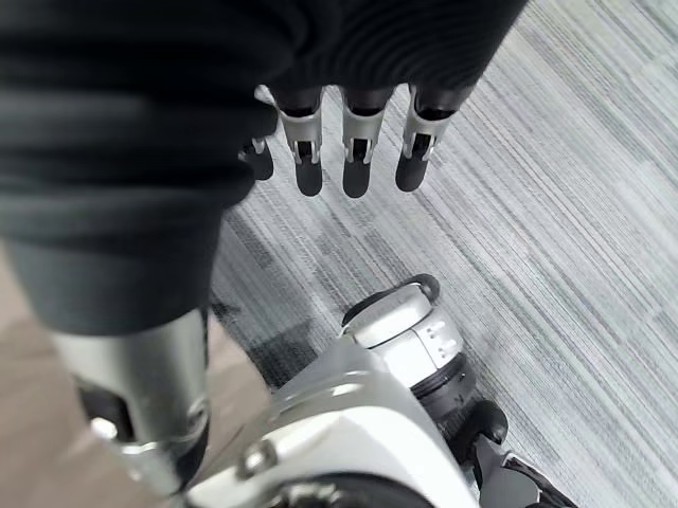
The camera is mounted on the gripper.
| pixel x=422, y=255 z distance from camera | 23.8 inches |
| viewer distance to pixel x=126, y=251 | 2.0 inches |
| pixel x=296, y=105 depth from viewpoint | 4.8 inches |
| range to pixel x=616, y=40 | 25.7 inches |
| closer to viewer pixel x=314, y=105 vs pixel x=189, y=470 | pixel x=189, y=470 |
